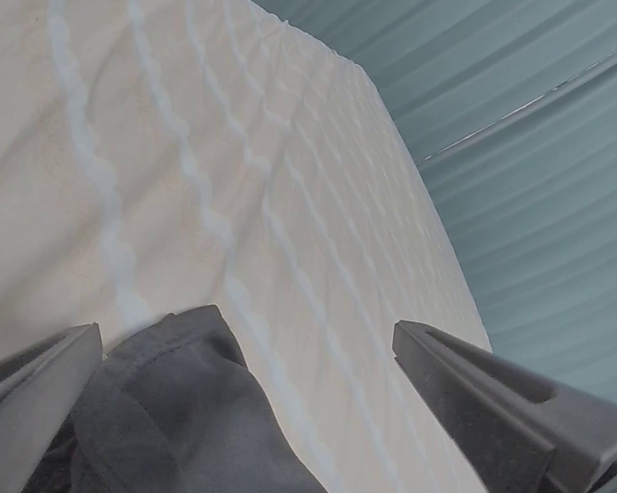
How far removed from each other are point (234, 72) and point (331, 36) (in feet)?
4.641

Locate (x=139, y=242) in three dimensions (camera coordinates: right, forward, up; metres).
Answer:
(-0.086, 0.151, -0.001)

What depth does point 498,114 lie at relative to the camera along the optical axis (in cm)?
121.7

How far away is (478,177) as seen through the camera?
1330mm

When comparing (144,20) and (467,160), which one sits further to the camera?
(467,160)

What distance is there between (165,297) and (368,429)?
0.755 feet

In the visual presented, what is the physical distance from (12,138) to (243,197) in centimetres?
15.9

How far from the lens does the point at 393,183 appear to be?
0.683 meters

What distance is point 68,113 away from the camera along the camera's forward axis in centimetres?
12.7

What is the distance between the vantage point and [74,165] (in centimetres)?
12.7

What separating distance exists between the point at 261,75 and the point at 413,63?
1.263 meters

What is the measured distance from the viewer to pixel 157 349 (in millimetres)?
138

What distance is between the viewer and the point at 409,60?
1.287m

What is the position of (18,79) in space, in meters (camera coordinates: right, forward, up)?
(-0.143, 0.102, 0.077)

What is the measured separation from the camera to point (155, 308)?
0.150 meters

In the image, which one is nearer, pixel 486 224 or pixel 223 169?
pixel 223 169

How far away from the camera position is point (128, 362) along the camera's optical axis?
0.414 feet

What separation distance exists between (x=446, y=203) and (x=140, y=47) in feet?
4.755

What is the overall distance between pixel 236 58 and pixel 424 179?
1.277 m

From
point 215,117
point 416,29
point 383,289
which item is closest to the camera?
point 215,117

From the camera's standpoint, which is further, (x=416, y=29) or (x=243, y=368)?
(x=416, y=29)

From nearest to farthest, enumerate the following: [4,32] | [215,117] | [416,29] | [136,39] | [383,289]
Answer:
[4,32], [136,39], [215,117], [383,289], [416,29]

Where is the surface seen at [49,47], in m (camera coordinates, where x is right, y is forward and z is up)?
(-0.143, 0.117, 0.107)
